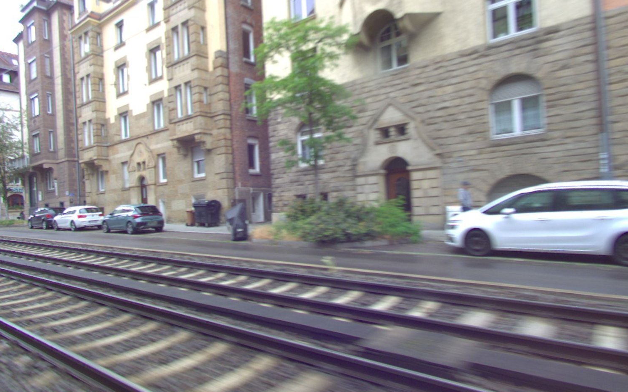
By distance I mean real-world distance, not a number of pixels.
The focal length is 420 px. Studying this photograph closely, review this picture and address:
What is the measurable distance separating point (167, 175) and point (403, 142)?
1553cm

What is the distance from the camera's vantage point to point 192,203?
24034 mm

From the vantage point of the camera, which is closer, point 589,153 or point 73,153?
point 589,153

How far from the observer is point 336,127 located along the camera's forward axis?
15.0 m

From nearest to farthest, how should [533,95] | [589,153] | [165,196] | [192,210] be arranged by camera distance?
[589,153] < [533,95] < [192,210] < [165,196]

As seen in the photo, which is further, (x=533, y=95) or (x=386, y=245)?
(x=533, y=95)

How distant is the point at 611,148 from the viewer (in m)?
12.9

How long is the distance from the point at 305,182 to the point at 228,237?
4354 mm

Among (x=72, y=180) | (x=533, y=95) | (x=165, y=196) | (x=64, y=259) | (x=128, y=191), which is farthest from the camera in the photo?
(x=72, y=180)

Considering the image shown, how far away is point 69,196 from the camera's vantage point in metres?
33.9

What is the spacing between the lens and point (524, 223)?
9798 millimetres

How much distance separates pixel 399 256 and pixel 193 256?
207 inches

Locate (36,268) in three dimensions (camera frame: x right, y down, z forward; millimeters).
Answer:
(-6490, 1656, 9243)

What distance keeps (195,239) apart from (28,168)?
26908 millimetres

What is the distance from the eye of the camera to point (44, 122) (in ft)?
114

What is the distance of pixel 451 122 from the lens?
50.8ft

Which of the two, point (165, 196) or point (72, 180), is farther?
point (72, 180)

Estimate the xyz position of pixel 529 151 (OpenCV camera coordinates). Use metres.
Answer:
(6.80, -1.39, 14.11)

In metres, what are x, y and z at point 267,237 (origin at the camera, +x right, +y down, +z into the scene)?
(-1.63, 1.41, 14.51)

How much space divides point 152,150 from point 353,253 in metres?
19.2

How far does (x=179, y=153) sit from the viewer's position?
948 inches

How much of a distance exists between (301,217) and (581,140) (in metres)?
8.71

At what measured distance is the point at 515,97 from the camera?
14621 millimetres
